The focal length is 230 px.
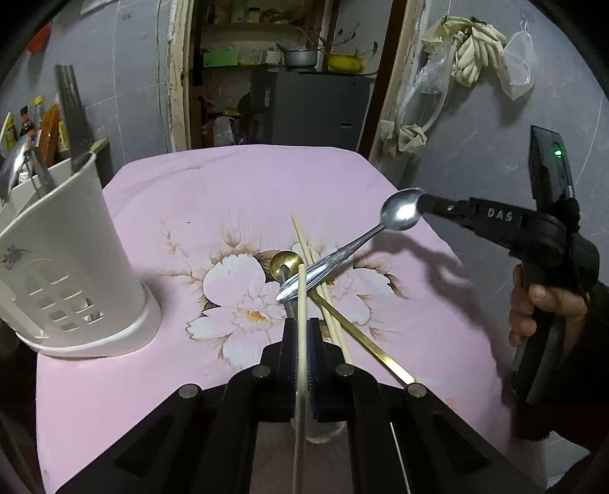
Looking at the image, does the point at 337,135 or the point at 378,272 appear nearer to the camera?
the point at 378,272

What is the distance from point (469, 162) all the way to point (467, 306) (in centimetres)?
61.5

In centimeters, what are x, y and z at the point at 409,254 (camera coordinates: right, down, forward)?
(12.3, -1.2, 24.7)

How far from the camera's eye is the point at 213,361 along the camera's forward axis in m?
0.142

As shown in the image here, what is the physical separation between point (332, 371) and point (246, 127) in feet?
5.394

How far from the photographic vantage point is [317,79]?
31.78 inches

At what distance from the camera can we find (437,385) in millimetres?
143

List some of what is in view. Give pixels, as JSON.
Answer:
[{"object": "white plastic utensil holder", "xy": [72, 274]}]

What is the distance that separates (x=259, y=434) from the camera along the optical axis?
0.114 m

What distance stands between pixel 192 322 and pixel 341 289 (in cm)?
12.6

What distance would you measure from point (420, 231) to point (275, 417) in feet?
0.950

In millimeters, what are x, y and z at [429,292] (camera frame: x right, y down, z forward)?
(130, 28, 211)

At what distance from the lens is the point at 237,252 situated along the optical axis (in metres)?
0.205

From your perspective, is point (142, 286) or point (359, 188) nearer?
point (142, 286)

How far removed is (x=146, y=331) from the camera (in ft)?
0.462

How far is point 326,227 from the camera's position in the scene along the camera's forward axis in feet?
0.829

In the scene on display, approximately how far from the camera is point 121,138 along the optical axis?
45.8cm

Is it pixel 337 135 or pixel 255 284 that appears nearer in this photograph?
pixel 255 284
